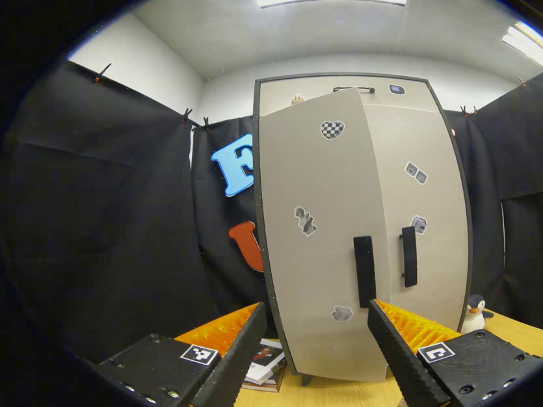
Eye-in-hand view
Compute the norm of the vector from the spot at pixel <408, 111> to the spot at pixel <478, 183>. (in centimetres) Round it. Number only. 88
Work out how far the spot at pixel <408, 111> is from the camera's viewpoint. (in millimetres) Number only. 346
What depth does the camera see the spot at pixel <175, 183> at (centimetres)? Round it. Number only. 92
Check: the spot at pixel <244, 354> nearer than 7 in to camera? Yes
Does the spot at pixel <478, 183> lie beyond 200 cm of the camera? No
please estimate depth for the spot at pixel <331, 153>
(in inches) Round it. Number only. 14
